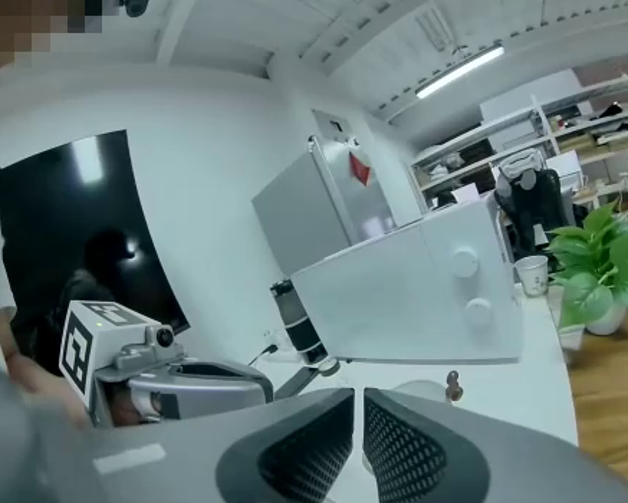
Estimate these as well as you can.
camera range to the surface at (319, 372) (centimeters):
50
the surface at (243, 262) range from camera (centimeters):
118
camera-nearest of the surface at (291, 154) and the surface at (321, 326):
surface at (321, 326)
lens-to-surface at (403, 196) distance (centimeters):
268
